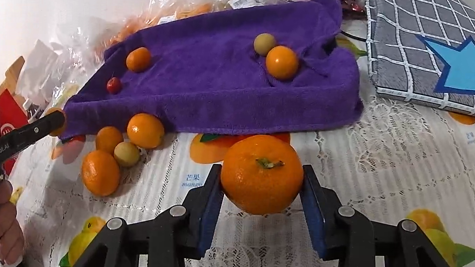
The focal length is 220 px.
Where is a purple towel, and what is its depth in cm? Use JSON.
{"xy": [205, 81], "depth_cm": 23.2}
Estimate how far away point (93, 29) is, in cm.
33.6
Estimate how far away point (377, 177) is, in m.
0.130
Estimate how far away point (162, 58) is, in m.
0.295
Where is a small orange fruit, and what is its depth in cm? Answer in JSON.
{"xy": [262, 173], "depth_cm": 9.6}
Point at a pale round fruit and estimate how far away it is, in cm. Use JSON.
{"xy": [126, 152], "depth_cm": 15.8}
